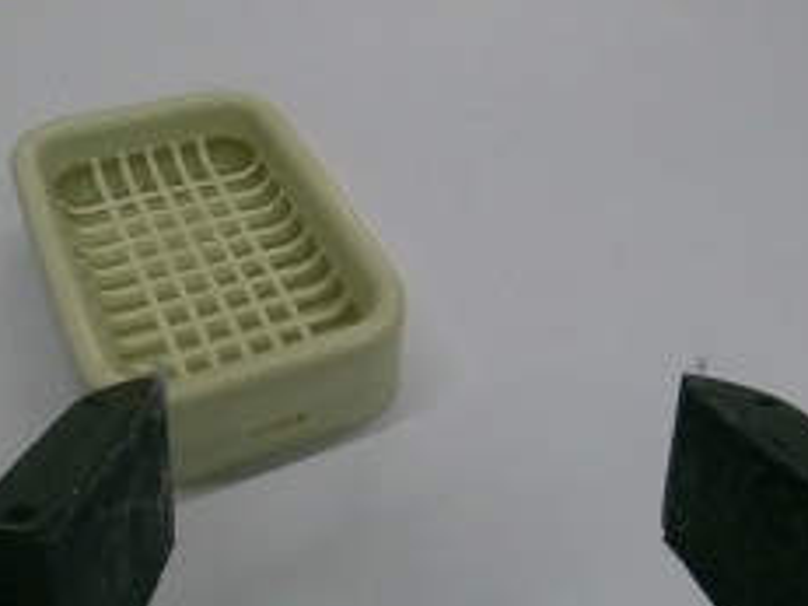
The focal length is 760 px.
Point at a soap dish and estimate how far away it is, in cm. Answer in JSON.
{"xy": [211, 278], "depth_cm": 21.7}
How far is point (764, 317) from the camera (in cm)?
24.4
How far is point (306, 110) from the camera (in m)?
0.30
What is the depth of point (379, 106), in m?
0.31
